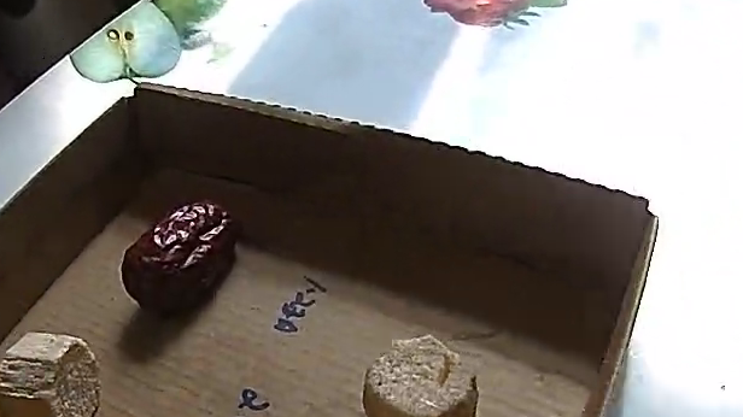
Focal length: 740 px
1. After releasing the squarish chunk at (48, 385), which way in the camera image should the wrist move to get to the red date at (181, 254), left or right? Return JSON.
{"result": "right"}
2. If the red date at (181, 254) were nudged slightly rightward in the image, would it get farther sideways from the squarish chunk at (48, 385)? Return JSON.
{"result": "yes"}
